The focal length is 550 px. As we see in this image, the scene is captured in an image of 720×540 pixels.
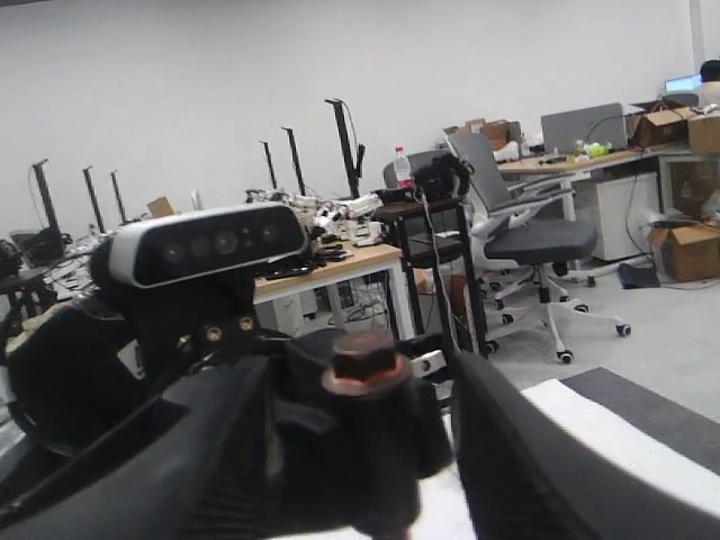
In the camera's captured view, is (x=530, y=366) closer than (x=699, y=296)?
Yes

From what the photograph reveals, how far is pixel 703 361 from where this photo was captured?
2186 mm

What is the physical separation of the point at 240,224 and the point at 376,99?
4.427 m

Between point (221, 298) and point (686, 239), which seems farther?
point (686, 239)

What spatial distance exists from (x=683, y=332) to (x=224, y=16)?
3.769m

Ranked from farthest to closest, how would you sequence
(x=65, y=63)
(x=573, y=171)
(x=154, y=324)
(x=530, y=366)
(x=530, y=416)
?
(x=65, y=63) > (x=573, y=171) > (x=530, y=366) > (x=154, y=324) > (x=530, y=416)

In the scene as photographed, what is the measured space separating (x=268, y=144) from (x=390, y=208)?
2.568 metres

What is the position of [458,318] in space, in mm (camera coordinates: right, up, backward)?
(452, -346, -2558)

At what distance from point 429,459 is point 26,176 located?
15.743 feet

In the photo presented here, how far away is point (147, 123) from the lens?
14.038ft

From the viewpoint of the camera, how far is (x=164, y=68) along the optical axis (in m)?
4.269

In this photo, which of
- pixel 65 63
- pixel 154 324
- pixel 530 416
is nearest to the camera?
pixel 530 416

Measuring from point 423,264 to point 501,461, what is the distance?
207.3 cm

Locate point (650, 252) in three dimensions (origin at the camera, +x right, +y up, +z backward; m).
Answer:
(1.744, -0.049, -3.347)

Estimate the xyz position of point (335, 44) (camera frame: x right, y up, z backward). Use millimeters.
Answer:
(-201, 1598, -4426)

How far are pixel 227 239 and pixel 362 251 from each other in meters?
1.691

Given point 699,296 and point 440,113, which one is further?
point 440,113

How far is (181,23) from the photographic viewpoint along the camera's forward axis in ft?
13.997

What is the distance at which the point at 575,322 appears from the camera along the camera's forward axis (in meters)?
2.803

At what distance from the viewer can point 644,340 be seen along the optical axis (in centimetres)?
246.3

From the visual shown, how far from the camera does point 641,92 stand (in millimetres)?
4831

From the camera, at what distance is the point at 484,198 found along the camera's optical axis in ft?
8.130

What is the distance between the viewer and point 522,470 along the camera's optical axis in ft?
0.261
